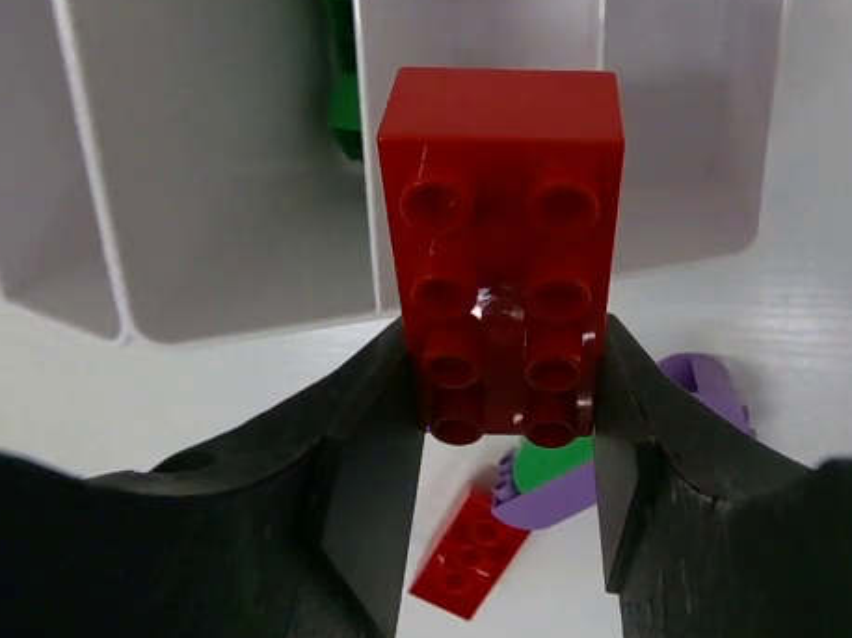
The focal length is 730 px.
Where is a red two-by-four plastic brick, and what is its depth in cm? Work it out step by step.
Location: (505, 225)
Edge pixels: (392, 254), (610, 259)
Apparent size = √((610 − 392)² + (259 − 254)²) = 218 px
Physical size ≈ 3.1 cm
Distance from the camera = focal length × physical size / apparent size = 730 × 3.1 / 218 = 10.4 cm
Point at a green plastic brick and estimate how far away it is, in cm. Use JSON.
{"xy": [335, 38], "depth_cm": 23.9}
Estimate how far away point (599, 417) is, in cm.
11.6
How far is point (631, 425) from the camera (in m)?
0.09
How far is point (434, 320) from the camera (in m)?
0.12
